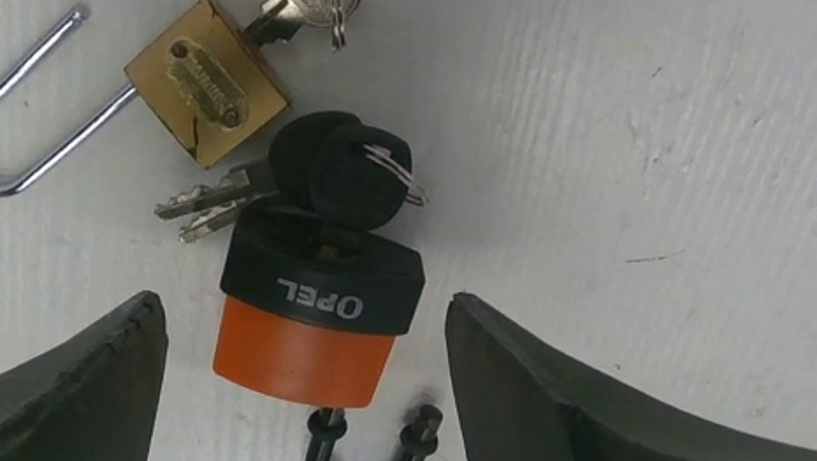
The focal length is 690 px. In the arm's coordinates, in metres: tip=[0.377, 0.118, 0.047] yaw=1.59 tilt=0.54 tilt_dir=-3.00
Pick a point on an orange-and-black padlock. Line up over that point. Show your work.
Orange-and-black padlock: pixel (324, 296)
Going straight down, the gripper lands at: (308, 299)
Error right in the picture ≈ 0.004 m
Error up in the picture ≈ 0.001 m
Picture right, in the arm's axes = (cos(yaw), sin(yaw)) = (cos(1.59), sin(1.59)) = (-0.019, 1.000)
Picture up, in the arm's axes = (-sin(yaw), cos(yaw)) = (-1.000, -0.019)
Move = error right · picture right + error up · picture up = 0.004 · (-0.019, 1.000) + 0.001 · (-1.000, -0.019) = (-0.001, 0.004) m
New position = tip + move = (0.377, 0.118) + (-0.001, 0.004) = (0.376, 0.122) m
Length of the move = √((-0.001)² + 0.004²) = 0.004 m
Lined up before the move (within 0.02 m)? 0.004 < 0.02, so yes
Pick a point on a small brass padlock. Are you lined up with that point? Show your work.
Small brass padlock: pixel (202, 76)
Going straight down, the gripper lands at: (308, 299)
Error right in the picture ≈ -0.024 m
Error up in the picture ≈ 0.047 m
Picture right, in the arm's axes = (cos(yaw), sin(yaw)) = (cos(1.59), sin(1.59)) = (-0.019, 1.000)
Picture up, in the arm's axes = (-sin(yaw), cos(yaw)) = (-1.000, -0.019)
Move = error right · picture right + error up · picture up = -0.024 · (-0.019, 1.000) + 0.047 · (-1.000, -0.019) = (-0.047, -0.025) m
New position = tip + move = (0.377, 0.118) + (-0.047, -0.025) = (0.330, 0.093) m
Length of the move = √((-0.047)² + (-0.025)²) = 0.053 m
Lined up (within 0.02 m)? 0.053 ≥ 0.02, so no
